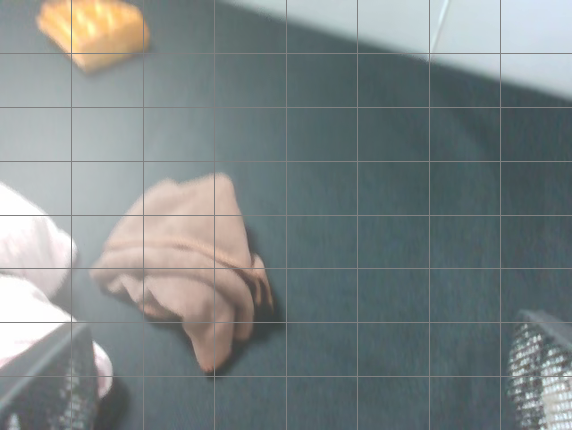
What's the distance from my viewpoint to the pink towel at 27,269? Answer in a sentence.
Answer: The distance between the lens and the pink towel at 27,269 is 37.1 cm.
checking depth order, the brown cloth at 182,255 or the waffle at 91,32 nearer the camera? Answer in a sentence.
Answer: Of the waffle at 91,32 and the brown cloth at 182,255, the one nearer the lens is the brown cloth.
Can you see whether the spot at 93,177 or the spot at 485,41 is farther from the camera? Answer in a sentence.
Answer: Between the spot at 93,177 and the spot at 485,41, the object deeper in the scene is the spot at 485,41.
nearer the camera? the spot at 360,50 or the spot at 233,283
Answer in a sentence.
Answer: In the depth comparison of the spot at 360,50 and the spot at 233,283, the closer one is the spot at 233,283.
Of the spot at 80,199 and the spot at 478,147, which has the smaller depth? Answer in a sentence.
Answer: Comparing the spot at 80,199 with the spot at 478,147, the nearer to the camera is the spot at 80,199.
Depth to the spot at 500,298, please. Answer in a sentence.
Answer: From the lens, the spot at 500,298 is about 44.0 cm away.
